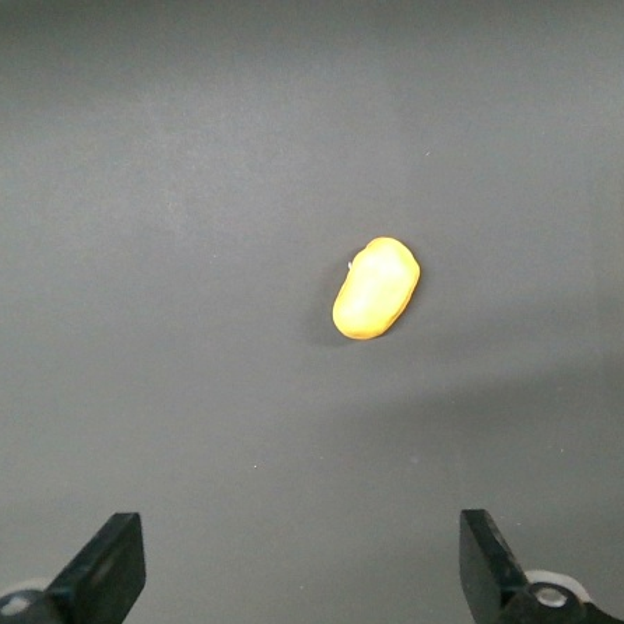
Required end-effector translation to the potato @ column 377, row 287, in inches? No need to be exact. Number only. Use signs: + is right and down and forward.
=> 2, -3, 12
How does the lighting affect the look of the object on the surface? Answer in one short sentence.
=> Its top looks very bright and washed out, with little surface detail.
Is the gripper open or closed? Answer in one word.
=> Open
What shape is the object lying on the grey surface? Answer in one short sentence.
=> It is a rounded, slightly lumpy oval.
